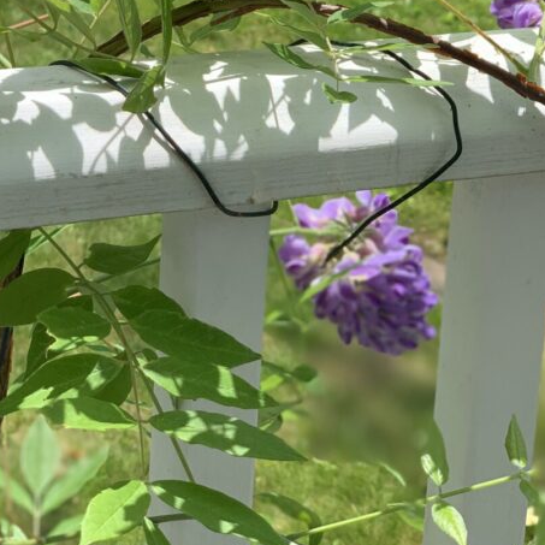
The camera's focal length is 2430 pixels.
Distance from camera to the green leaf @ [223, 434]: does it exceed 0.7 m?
yep
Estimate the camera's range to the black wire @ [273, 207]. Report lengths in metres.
0.997 m
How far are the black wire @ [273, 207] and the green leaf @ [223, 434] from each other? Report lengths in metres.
0.099 m
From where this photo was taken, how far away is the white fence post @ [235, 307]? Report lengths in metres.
1.006 m
